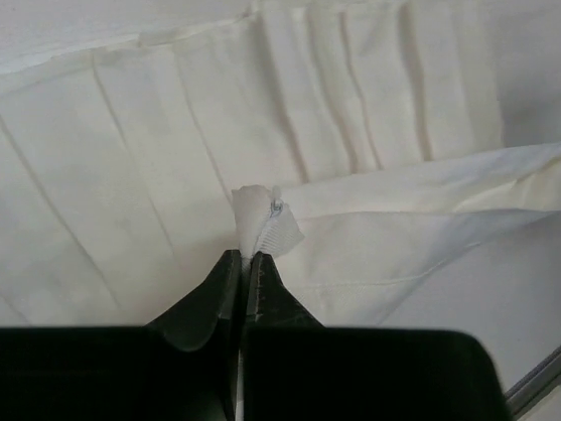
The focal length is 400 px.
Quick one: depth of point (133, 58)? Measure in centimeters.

23.9 cm

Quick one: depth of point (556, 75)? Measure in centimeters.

46.2 cm

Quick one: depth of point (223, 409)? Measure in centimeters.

8.3 cm

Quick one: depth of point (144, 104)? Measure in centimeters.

24.0 cm

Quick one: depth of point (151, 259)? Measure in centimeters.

23.8 cm

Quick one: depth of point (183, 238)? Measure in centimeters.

24.6 cm

